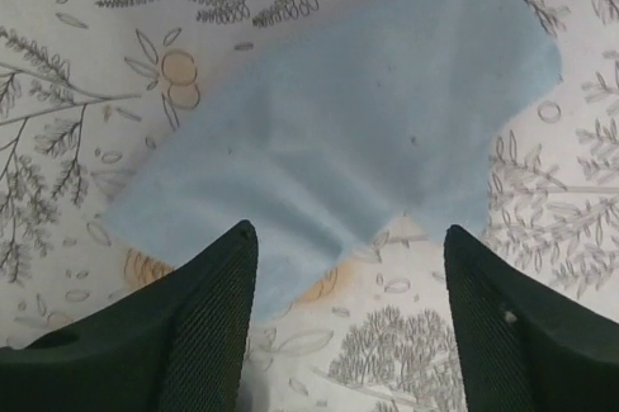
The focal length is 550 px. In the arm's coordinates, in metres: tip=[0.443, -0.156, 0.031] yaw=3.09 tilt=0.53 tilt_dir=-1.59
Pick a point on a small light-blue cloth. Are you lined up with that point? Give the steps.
Small light-blue cloth: at (353, 127)
Where the gripper would land: (355, 200)
Gap right in the picture ≈ 0.000 m
Gap up in the picture ≈ 0.024 m
Picture right, in the arm's axes = (cos(yaw), sin(yaw)) = (cos(3.09), sin(3.09)) = (-0.999, 0.052)
Picture up, in the arm's axes = (-sin(yaw), cos(yaw)) = (-0.052, -0.999)
Move = gap right * picture right + gap up * picture up = 0.000 * (-0.999, 0.052) + 0.024 * (-0.052, -0.999) = (-0.001, -0.024) m
New position = tip + move = (0.443, -0.156) + (-0.001, -0.024) = (0.442, -0.180) m
Distance to move = sqrt((-0.001)^2 + (-0.024)^2) = 0.024 m
Lined up (within 0.02 m)? 0.024 >= 0.02, so no
